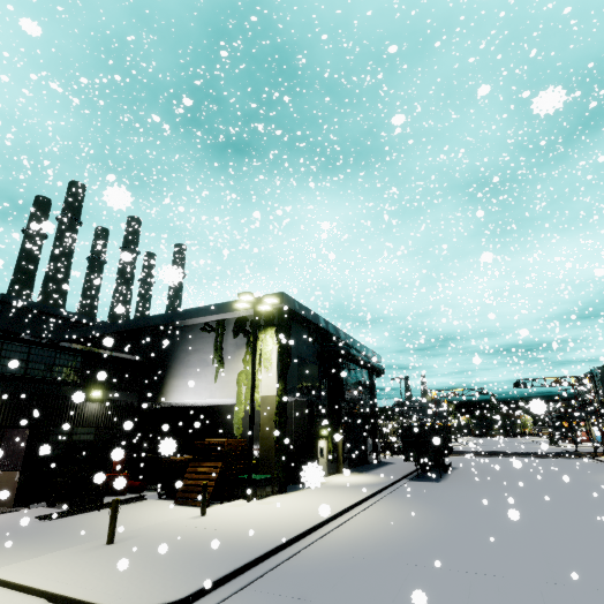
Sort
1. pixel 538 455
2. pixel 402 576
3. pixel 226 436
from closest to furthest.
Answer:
pixel 402 576 < pixel 226 436 < pixel 538 455

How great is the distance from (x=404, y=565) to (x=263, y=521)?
557 cm

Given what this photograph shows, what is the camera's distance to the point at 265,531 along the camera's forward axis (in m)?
11.7

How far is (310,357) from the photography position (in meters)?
25.9

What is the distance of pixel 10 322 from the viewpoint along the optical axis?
36419 millimetres

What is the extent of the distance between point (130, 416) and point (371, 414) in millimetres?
23015

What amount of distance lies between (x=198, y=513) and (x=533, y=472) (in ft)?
89.3

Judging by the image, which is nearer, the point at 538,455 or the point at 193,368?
the point at 193,368

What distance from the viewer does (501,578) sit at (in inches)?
334

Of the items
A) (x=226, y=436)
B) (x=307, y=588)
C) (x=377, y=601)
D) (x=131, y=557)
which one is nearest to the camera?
(x=377, y=601)

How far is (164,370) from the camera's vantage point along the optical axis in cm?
2469

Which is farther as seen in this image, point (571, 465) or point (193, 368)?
point (571, 465)

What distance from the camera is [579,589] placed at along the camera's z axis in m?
7.79

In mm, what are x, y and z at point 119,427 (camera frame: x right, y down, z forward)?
(-10804, 7481, 21898)

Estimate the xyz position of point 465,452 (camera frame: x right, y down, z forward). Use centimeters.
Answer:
(2157, 2005, 4797)

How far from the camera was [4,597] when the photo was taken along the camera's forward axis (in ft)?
25.2

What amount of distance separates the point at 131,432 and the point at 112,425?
148cm

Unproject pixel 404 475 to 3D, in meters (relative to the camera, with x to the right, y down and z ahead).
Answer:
(7.13, 12.21, 25.40)

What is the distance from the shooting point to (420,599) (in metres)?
4.25

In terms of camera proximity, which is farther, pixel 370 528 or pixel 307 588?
pixel 370 528

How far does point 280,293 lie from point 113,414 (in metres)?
12.1

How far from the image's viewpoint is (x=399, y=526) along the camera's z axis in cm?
1322

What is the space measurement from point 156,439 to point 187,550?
20.4 metres
